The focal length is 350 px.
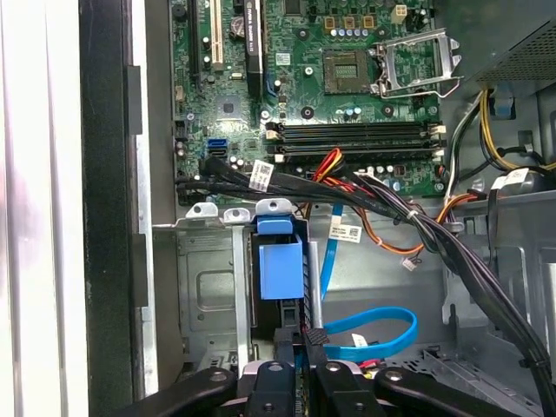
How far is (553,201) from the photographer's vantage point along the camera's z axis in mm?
201

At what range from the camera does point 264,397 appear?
92 mm

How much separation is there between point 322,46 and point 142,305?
0.904ft

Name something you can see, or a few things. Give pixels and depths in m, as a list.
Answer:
- motherboard (348, 78): 0.315 m
- disk (280, 271): 0.165 m

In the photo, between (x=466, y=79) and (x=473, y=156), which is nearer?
(x=466, y=79)

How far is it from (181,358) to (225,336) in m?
0.04

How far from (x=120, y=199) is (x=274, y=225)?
0.223 ft

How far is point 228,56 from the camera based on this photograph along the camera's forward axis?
31.0 cm

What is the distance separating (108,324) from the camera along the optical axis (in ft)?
0.47

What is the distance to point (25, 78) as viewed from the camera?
0.32m

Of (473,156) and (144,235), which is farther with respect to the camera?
(473,156)

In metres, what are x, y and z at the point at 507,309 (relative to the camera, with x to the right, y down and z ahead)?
(0.138, 0.058, 0.203)

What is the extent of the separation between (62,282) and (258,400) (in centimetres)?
29.2

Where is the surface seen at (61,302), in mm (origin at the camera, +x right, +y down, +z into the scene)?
(-196, 83, 311)

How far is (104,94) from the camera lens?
0.15 metres

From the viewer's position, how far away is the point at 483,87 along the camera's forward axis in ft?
1.00

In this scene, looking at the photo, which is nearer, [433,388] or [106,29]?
[433,388]

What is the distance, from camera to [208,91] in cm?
30.8
